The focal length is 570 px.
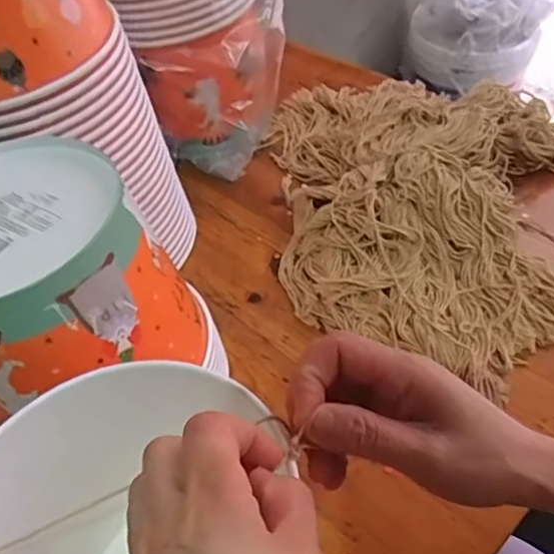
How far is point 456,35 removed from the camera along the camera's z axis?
132.3 centimetres

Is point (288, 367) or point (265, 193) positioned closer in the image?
point (288, 367)

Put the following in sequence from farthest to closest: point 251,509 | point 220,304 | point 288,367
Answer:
point 220,304 > point 288,367 > point 251,509

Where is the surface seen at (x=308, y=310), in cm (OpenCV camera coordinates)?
(2.8, 2.9, 45.9)

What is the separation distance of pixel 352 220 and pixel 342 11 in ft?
3.713

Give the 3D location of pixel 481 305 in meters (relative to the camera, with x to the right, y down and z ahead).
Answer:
(0.158, 0.023, 0.422)

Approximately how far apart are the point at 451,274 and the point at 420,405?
22.3 cm

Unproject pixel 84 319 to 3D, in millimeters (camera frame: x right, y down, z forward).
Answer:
(-98, 24, 303)

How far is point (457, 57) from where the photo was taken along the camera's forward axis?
51.79 inches

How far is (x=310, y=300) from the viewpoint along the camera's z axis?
1.512ft

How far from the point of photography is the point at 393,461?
0.243m

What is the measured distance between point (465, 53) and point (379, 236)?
3.357ft

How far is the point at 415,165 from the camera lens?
49.1cm

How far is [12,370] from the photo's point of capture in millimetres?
302

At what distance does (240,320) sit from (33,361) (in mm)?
199

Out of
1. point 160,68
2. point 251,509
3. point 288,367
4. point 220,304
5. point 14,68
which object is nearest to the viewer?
point 251,509

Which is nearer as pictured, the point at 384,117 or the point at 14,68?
the point at 14,68

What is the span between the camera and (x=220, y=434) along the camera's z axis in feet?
0.708

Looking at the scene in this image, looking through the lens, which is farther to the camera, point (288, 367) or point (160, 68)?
point (160, 68)

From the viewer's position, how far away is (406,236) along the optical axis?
45.8cm

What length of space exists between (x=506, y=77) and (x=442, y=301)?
1139mm

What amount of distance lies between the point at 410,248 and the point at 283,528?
304 mm

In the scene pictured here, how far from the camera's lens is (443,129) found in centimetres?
52.1
